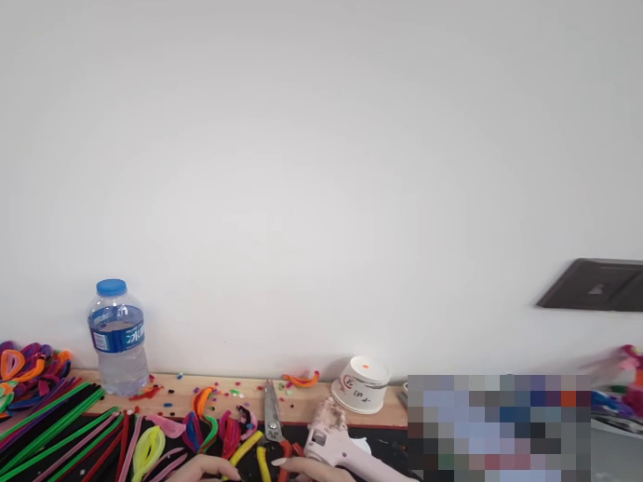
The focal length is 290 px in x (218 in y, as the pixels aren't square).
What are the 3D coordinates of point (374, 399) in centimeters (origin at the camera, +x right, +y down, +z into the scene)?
(6.8, 28.4, 40.7)

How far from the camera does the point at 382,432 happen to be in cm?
38.0

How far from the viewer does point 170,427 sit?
0.923 ft

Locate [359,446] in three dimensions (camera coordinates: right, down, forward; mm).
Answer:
(43, 309, 328)

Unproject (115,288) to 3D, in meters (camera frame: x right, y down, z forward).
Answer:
(-0.219, 0.067, 0.264)

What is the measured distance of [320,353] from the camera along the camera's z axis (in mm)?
435

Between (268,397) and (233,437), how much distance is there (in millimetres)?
92

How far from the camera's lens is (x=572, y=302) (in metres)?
0.461

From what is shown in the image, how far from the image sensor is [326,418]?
1.142 ft

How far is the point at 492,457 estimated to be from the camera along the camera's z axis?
14.98 inches

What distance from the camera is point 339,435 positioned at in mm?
330

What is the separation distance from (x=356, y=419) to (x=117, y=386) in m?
0.326

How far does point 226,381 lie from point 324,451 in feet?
0.556

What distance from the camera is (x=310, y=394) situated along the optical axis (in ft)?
1.355

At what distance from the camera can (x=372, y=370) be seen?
0.410m
